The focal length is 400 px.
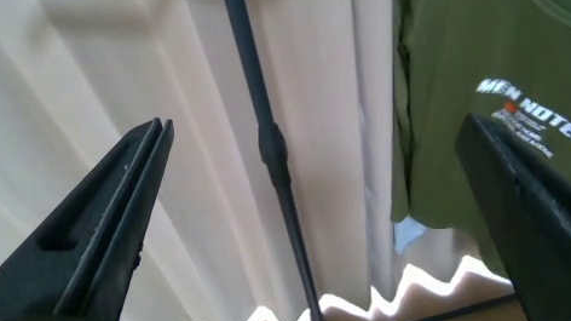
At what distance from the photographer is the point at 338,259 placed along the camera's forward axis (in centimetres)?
106.7

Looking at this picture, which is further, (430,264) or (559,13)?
(430,264)

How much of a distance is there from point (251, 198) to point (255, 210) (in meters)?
0.04

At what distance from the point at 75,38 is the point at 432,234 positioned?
0.93 metres

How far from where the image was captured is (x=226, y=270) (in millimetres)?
1015

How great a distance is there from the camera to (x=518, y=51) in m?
0.50

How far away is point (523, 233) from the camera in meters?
0.13

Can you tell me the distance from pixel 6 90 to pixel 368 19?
0.55 metres

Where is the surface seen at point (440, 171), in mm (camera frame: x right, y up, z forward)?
(282, -19, 724)

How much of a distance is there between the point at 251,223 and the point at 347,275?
1.232 ft

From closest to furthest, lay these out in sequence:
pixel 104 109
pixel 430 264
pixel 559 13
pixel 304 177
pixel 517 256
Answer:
pixel 517 256, pixel 559 13, pixel 104 109, pixel 304 177, pixel 430 264

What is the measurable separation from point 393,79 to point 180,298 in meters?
0.84

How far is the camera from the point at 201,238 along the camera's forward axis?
2.937 ft

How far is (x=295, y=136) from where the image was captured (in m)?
0.79

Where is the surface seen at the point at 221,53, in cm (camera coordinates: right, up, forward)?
(-9.7, 16.3, 60.2)

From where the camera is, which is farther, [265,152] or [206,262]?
[206,262]

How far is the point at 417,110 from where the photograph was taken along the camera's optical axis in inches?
25.55

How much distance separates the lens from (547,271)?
116 mm

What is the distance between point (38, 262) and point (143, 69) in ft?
1.85

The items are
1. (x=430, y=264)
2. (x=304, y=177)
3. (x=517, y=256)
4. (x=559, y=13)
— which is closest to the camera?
(x=517, y=256)

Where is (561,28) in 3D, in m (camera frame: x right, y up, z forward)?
(0.321, 0.153, 0.454)

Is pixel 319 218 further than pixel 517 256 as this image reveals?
Yes

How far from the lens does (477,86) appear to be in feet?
1.86
